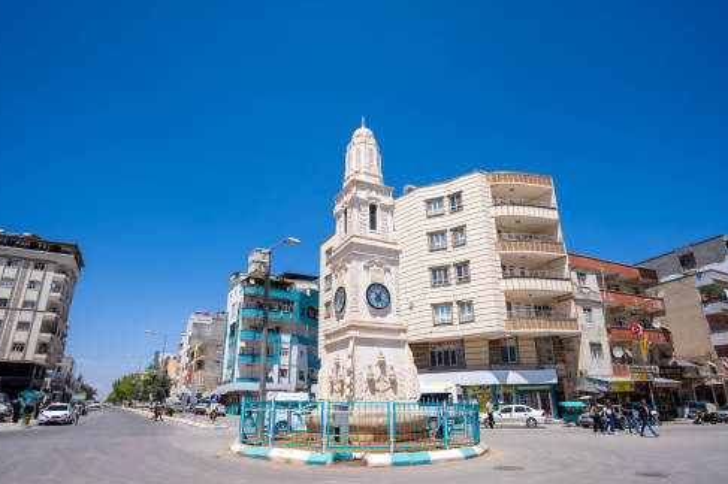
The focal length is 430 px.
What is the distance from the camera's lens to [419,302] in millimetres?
37574

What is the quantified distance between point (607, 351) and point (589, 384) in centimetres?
449

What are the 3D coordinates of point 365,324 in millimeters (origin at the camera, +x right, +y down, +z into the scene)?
(56, 3037, 15609)

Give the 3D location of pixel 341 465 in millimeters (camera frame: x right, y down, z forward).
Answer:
(-604, 6034, 11438)

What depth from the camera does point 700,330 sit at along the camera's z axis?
1667 inches

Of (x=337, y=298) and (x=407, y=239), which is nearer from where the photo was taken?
(x=337, y=298)

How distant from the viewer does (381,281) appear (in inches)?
670

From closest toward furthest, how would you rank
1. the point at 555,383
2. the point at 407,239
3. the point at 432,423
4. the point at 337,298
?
the point at 432,423, the point at 337,298, the point at 555,383, the point at 407,239

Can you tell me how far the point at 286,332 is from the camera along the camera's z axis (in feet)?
188

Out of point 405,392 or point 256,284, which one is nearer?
point 405,392

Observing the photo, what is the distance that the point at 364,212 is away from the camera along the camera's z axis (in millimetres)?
18114

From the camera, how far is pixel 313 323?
200 ft

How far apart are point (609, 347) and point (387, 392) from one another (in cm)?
2928

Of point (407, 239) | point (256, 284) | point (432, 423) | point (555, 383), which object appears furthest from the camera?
point (256, 284)

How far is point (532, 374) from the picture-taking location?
33.3m

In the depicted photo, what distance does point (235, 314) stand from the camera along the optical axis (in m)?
59.8

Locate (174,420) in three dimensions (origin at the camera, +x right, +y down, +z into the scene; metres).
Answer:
(-17.51, 16.50, 39.20)

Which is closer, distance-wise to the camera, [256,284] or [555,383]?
[555,383]

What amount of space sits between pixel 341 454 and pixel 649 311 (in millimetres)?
40511

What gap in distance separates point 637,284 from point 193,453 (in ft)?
147

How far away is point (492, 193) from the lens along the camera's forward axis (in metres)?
39.5

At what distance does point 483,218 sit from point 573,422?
16.9 metres

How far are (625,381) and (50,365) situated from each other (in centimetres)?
6888
